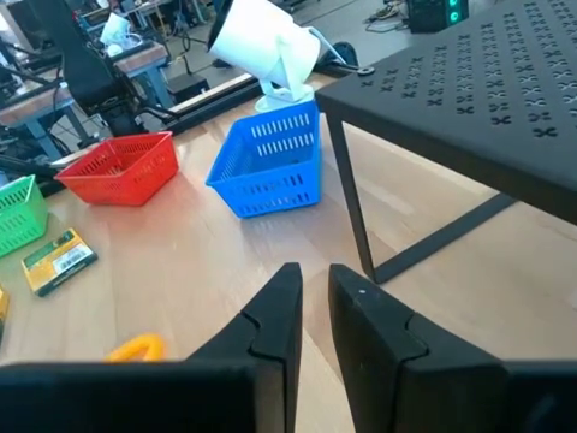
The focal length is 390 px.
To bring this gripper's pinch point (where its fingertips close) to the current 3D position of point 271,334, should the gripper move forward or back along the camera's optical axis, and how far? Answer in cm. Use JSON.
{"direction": "back", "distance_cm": 4.4}

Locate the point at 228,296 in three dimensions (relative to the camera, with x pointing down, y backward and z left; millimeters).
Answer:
(68, -333, 51)

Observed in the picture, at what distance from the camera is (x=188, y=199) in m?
0.495

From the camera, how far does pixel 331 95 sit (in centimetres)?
20.3

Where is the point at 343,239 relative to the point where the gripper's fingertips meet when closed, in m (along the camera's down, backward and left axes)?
(0.003, -0.237, -0.040)

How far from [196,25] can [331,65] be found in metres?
4.352

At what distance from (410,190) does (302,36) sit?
33.8cm

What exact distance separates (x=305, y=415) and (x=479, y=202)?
0.729ft

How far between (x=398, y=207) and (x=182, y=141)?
443mm

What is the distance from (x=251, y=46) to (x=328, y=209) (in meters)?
0.302

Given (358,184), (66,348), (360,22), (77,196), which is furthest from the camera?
(360,22)

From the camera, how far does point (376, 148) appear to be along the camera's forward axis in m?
0.452

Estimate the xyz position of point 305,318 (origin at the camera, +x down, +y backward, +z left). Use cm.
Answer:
(7.5, -28.9, -1.3)

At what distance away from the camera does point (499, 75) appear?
6.42 inches

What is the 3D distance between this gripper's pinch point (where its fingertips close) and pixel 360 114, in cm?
10.0

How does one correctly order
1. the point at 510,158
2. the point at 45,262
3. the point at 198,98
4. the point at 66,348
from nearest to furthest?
the point at 510,158, the point at 66,348, the point at 45,262, the point at 198,98

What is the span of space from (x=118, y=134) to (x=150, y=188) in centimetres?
19.8

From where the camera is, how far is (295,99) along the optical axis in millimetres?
614

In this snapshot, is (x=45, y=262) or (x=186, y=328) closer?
(x=186, y=328)

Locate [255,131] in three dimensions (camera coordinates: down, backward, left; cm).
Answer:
(-10.8, -49.7, 4.2)

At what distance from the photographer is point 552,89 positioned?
0.142m

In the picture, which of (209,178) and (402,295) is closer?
(402,295)

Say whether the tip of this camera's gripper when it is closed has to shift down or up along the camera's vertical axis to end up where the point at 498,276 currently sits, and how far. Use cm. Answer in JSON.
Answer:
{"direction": "down", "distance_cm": 2.3}

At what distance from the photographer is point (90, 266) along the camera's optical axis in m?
0.440

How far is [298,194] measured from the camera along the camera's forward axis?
38.6cm

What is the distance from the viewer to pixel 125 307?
363mm

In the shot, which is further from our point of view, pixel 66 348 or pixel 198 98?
pixel 198 98
